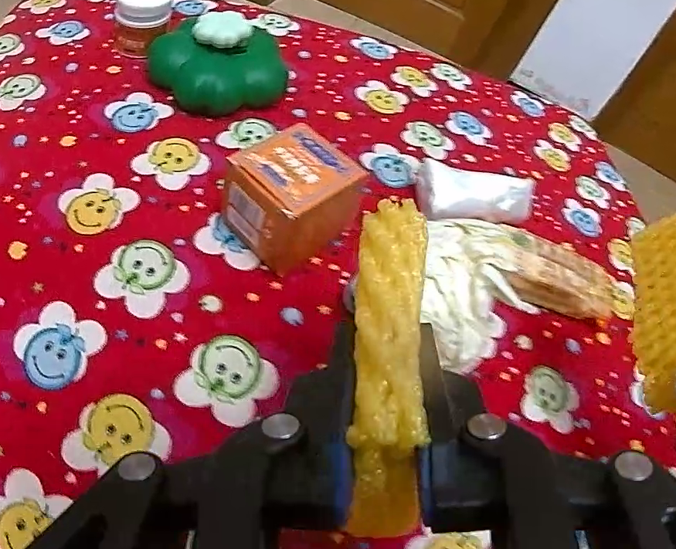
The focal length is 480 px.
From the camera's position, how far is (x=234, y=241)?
0.224m

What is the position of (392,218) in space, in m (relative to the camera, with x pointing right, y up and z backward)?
(0.014, 0.015, -0.122)

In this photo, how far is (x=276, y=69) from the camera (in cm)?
28.3

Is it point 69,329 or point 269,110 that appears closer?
point 69,329

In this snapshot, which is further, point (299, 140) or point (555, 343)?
point (555, 343)

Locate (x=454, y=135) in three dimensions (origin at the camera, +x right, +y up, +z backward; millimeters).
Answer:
(85, 102, -332)

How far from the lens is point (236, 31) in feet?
0.863

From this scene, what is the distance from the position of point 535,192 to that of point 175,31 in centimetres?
27.8

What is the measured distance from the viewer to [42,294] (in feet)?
0.581

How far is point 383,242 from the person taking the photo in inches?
4.61

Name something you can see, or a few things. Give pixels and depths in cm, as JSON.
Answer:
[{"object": "green flower-shaped container", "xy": [215, 74], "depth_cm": 25.8}, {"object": "small white plastic-wrapped pack", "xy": [474, 190], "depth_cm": 26.2}, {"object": "orange cardboard box", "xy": [293, 190], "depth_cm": 19.3}, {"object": "small white-lidded jar", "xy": [144, 8], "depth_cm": 25.1}]

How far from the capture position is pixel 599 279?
265 millimetres

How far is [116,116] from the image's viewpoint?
0.244 m

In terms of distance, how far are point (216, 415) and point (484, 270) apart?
11.9cm

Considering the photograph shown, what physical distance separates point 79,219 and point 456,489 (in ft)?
0.657

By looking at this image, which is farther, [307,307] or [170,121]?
[170,121]

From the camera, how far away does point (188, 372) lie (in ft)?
0.598

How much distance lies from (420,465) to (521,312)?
193 mm
